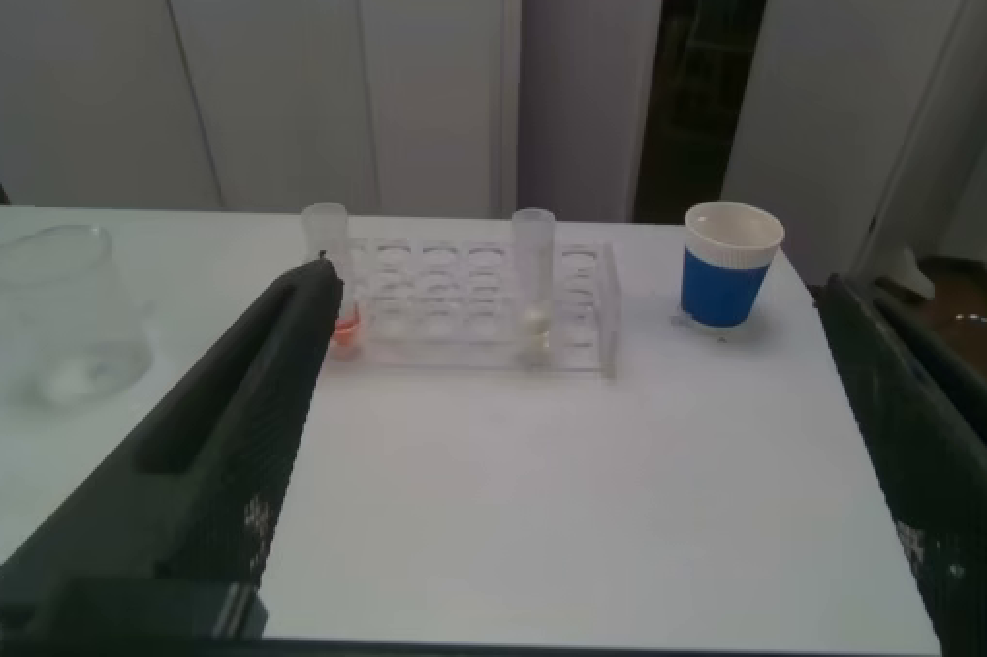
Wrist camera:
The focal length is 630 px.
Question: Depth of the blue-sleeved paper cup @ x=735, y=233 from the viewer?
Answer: Roughly 520 mm.

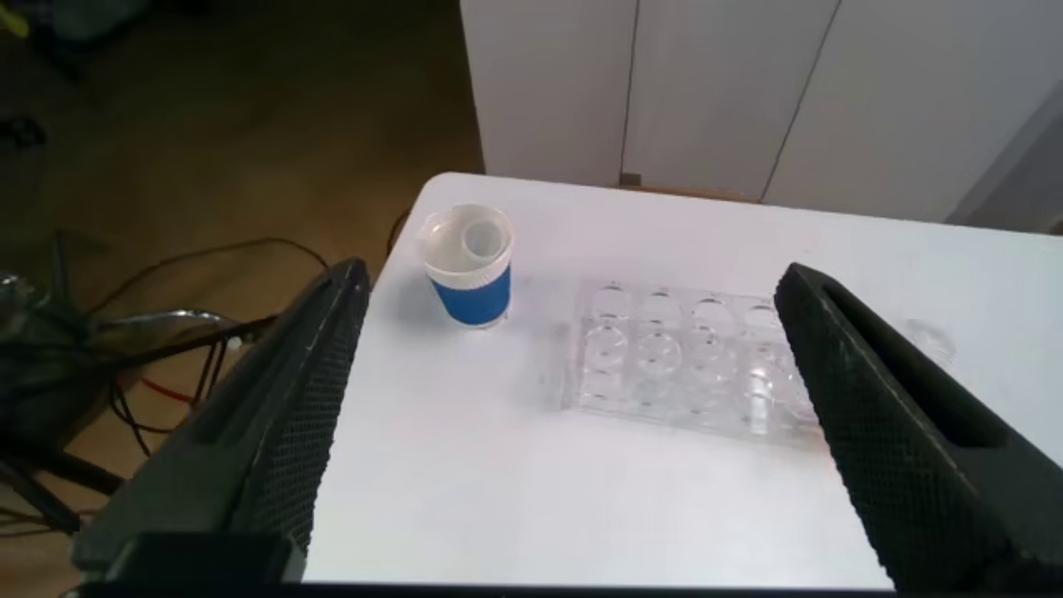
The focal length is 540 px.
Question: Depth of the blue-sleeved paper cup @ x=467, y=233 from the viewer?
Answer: Roughly 441 mm.

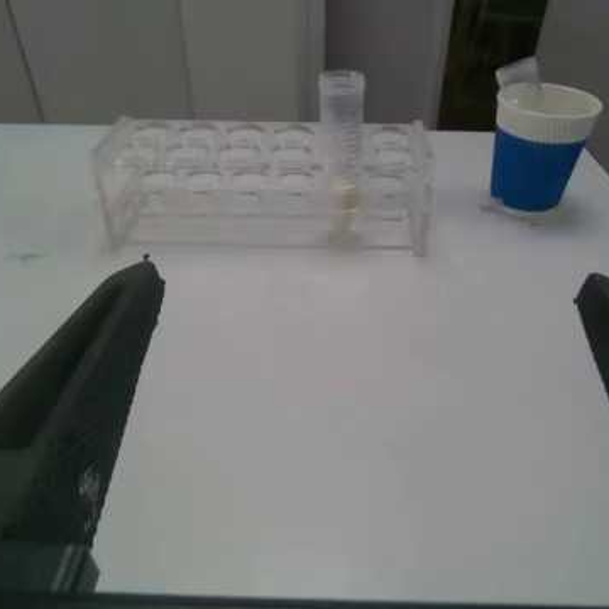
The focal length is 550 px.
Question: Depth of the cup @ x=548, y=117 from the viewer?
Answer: Roughly 397 mm.

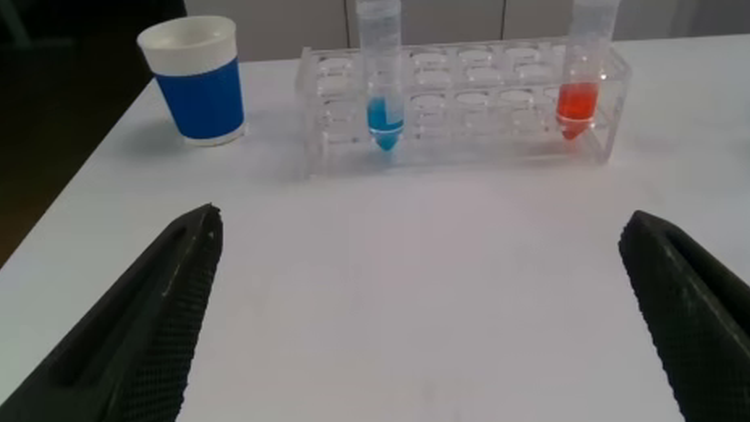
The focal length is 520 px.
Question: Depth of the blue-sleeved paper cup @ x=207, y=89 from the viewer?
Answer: Roughly 425 mm.

